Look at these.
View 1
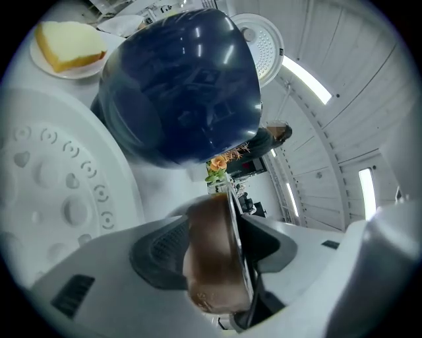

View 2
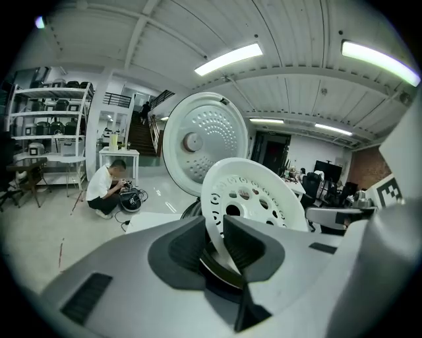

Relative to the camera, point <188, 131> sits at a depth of 202 millimetres.
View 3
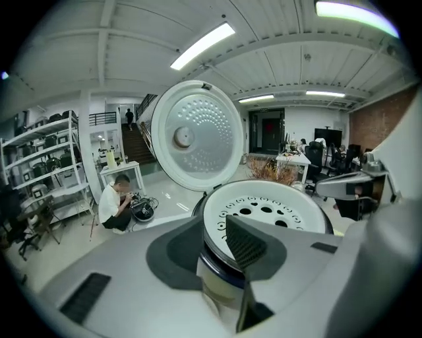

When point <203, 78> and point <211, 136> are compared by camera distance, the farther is point <203, 78>.
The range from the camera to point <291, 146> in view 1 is 2527 millimetres.
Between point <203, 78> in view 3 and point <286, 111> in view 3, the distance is 3742 millimetres.
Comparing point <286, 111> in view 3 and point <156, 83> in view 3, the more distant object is point <286, 111> in view 3.
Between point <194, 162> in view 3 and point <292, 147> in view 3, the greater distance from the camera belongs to point <292, 147> in view 3.
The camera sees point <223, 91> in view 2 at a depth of 2462 millimetres.
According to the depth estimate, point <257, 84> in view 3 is 2436 millimetres from the camera.
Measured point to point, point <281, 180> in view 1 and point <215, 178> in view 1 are 4374 millimetres apart.
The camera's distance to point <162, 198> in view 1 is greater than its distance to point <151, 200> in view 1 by 31 millimetres.
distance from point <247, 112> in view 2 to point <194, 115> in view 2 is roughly 4139 millimetres
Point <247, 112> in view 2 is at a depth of 3500 millimetres.
